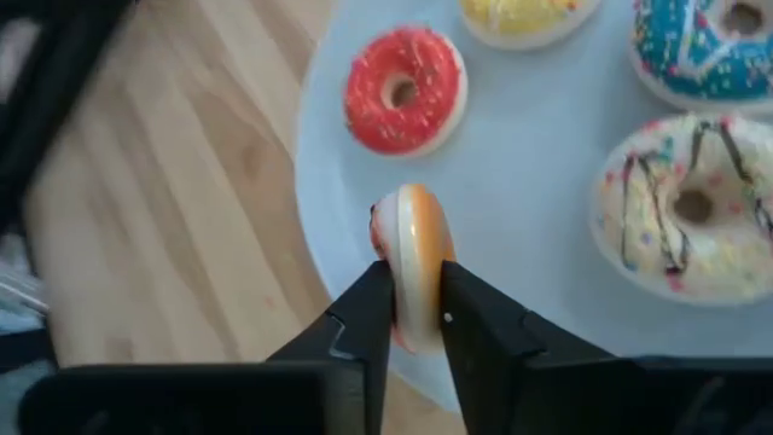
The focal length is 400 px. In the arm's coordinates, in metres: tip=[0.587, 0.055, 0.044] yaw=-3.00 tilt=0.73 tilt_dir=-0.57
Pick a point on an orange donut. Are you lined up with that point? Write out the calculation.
Orange donut: at (413, 256)
Going straight down, the gripper lands at: (422, 282)
Gap right in the image ≈ 0.003 m
Gap up in the image ≈ 0.008 m
Image right, in the arm's axes = (cos(yaw), sin(yaw)) = (cos(-3.00), sin(-3.00)) = (-0.990, -0.141)
Image up, in the arm's axes = (-sin(yaw), cos(yaw)) = (0.141, -0.990)
Move = gap right × image right + gap up × image up = 0.003 × (-0.990, -0.141) + 0.008 × (0.141, -0.990) = (-0.002, -0.008) m
Target = tip + move = (0.587, 0.055) + (-0.002, -0.008) = (0.585, 0.047) m
Length of the move = √((-0.002)² + (-0.008)²) = 0.008 m
Lined up (within 0.02 m)? 0.008 < 0.02, so yes
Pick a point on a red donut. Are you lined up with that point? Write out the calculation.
Red donut: at (405, 90)
Going straight down, the gripper lands at: (422, 282)
Gap right in the image ≈ -0.019 m
Gap up in the image ≈ 0.068 m
Image right, in the arm's axes = (cos(yaw), sin(yaw)) = (cos(-3.00), sin(-3.00)) = (-0.990, -0.141)
Image up, in the arm's axes = (-sin(yaw), cos(yaw)) = (0.141, -0.990)
Move = gap right × image right + gap up × image up = -0.019 × (-0.990, -0.141) + 0.068 × (0.141, -0.990) = (0.028, -0.065) m
Target = tip + move = (0.587, 0.055) + (0.028, -0.065) = (0.615, -0.010) m
Length of the move = √(0.028² + (-0.065)²) = 0.071 m
Lined up (within 0.02 m)? 0.071 ≥ 0.02, so no
